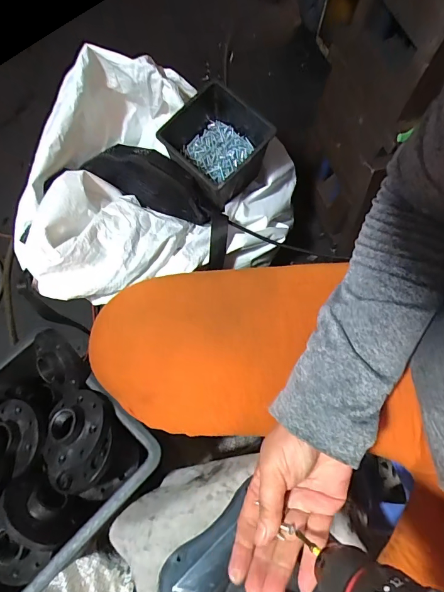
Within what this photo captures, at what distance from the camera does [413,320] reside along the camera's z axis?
0.32 metres

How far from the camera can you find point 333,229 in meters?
0.84

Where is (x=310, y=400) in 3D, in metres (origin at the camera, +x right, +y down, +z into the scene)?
(0.071, 0.084, 0.308)

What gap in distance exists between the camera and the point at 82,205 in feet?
1.75

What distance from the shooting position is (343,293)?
341 millimetres

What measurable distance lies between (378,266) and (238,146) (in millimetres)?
374

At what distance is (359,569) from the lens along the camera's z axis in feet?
0.73

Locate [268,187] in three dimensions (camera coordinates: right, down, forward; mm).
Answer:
(77, -179, 633)

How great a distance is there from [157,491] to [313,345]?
31.4 cm

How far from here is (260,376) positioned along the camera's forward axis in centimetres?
34.7

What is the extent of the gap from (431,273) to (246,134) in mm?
399

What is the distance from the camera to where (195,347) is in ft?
1.12

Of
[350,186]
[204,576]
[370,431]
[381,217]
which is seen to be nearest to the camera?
[370,431]

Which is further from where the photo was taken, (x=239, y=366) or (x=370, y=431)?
(x=239, y=366)

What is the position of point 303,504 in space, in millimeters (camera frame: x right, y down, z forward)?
(67, 171, 314)

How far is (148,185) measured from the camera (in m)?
0.57

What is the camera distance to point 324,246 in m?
0.88

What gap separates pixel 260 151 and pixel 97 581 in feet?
2.36

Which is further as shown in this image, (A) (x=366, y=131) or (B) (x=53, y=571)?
(A) (x=366, y=131)

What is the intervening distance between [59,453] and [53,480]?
0.03 metres

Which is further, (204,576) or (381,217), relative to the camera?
(204,576)

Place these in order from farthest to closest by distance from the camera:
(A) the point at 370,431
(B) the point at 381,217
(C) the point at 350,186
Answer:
(C) the point at 350,186 → (B) the point at 381,217 → (A) the point at 370,431

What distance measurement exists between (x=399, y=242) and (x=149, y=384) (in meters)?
0.25
